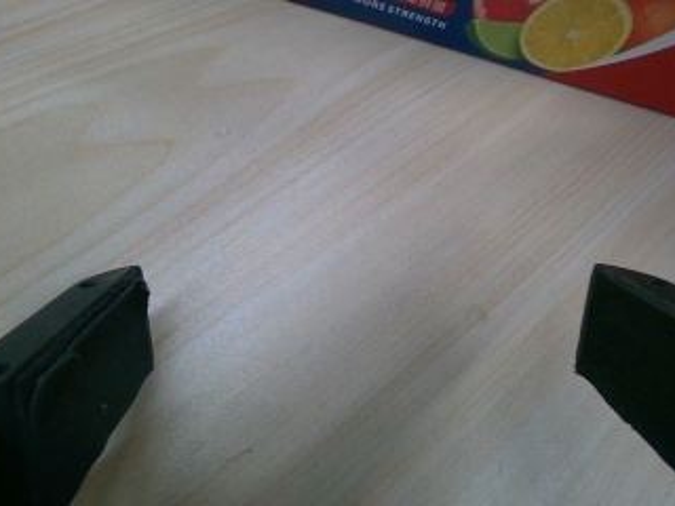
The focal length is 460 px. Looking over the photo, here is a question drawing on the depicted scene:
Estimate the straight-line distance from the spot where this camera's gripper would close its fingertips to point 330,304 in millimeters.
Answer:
9

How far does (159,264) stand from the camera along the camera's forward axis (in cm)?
11.0

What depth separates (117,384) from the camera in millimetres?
74

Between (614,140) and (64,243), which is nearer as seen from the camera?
(64,243)

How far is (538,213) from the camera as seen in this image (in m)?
0.141

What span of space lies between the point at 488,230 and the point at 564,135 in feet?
0.167

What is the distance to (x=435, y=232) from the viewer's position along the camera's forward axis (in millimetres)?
131

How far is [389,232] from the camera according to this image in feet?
0.417

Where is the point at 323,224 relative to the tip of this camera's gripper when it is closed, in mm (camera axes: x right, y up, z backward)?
(-9, 15, -10)

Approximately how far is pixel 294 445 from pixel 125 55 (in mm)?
117

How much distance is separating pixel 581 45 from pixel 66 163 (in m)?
0.163

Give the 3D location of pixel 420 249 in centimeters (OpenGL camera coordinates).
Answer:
(2.3, 0.1, -12.8)

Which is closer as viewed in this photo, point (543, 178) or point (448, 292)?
point (448, 292)

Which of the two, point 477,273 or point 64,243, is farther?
point 477,273

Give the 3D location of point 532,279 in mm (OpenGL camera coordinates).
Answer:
(55, -7, -132)

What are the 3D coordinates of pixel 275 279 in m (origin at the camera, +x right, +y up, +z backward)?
(-0.016, -0.007, -0.115)

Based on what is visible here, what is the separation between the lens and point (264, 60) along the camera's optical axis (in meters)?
0.141

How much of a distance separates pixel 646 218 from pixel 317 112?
0.111 metres

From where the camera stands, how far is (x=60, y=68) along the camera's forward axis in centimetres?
12.4

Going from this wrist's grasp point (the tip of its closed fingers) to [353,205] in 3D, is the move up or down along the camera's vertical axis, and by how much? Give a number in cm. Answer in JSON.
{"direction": "up", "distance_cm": 2.1}

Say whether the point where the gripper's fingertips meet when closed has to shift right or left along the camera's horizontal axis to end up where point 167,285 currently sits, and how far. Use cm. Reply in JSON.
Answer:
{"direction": "left", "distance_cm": 4.6}

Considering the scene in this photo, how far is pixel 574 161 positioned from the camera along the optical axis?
153mm

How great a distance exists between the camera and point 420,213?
13.2cm

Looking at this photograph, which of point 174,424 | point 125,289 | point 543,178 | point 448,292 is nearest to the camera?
point 125,289

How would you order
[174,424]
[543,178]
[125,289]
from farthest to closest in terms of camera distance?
[543,178]
[174,424]
[125,289]

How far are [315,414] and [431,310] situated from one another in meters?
0.040

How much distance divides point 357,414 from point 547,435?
0.160ft
